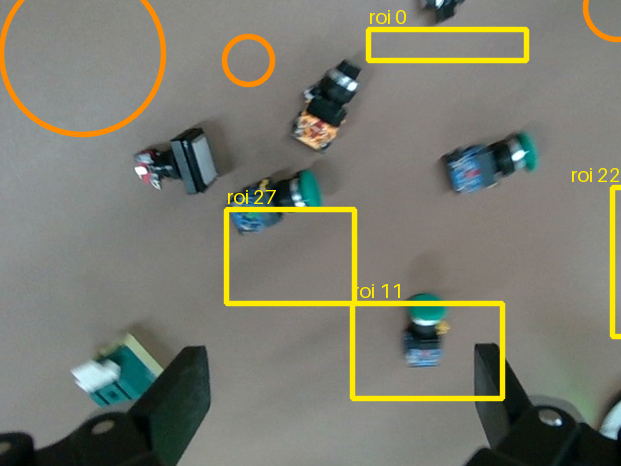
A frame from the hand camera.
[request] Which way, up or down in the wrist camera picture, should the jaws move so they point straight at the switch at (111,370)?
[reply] Down
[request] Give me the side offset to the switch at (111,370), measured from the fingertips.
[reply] Left 23.5 cm
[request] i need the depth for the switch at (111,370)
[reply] 42.9 cm
